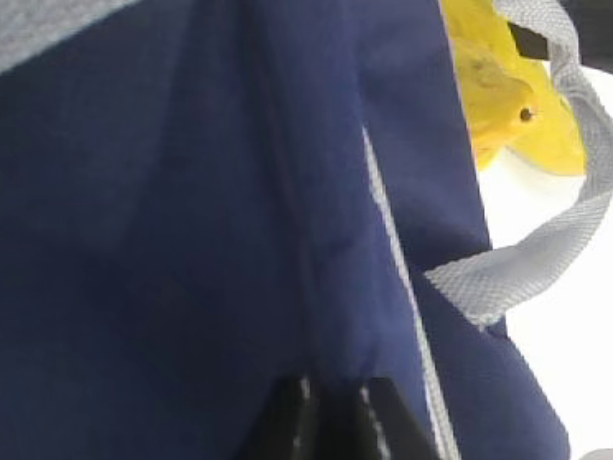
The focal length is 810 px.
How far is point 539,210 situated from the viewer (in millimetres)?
455

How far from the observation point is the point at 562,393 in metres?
0.447

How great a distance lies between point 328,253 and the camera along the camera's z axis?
0.109 metres

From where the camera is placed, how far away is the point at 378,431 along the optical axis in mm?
97

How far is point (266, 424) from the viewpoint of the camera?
0.328 feet

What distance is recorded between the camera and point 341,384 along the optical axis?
0.109 meters
